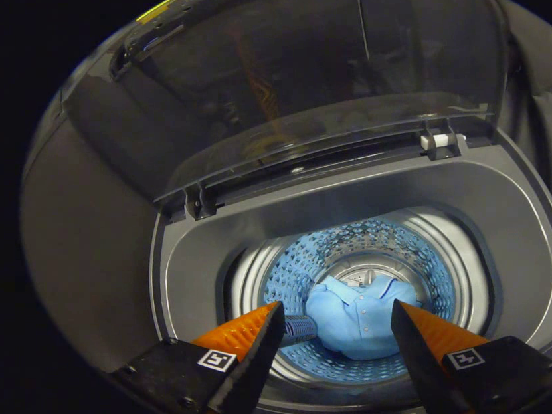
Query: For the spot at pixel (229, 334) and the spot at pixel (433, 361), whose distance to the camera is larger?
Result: Looks like the spot at pixel (229, 334).
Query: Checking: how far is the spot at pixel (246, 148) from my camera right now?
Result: The camera is 18.6 cm from the spot at pixel (246, 148).
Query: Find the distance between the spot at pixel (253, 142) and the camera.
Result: Around 18.3 cm.
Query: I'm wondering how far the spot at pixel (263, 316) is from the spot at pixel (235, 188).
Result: Best guess: 13.8 cm.
